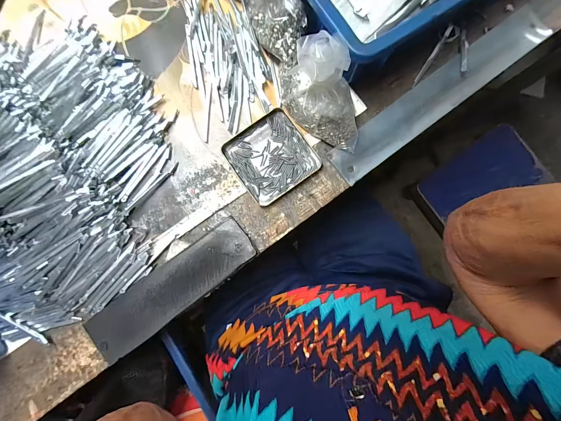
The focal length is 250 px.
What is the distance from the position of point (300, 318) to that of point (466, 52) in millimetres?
401

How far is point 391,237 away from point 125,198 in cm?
39.0

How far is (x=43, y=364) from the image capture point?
11.85 inches

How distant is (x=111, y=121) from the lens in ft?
1.010

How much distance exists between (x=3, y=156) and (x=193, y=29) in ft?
0.922

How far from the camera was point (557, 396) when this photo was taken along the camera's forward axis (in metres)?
0.136

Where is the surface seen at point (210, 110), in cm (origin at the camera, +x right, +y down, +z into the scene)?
(-9.3, -13.2, 32.8)

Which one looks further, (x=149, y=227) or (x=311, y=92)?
(x=149, y=227)

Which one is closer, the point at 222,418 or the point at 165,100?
the point at 222,418

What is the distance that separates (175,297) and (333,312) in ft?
0.606

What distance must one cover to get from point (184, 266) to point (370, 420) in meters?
0.231

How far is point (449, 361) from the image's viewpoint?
18.3 cm

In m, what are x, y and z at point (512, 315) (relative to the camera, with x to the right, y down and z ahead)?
(0.165, 0.074, 0.176)

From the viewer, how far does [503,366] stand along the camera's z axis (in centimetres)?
16.1

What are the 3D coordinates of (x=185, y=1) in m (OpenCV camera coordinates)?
(-0.132, -0.289, 0.344)

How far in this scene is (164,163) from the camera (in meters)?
0.322

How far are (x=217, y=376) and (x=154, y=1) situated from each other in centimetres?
53.4

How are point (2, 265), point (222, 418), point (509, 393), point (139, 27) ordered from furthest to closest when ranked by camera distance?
point (139, 27) → point (2, 265) → point (222, 418) → point (509, 393)

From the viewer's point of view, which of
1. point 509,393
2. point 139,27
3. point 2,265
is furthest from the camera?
point 139,27

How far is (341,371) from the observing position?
0.746 feet

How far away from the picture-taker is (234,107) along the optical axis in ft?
1.066

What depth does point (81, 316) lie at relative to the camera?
0.989ft
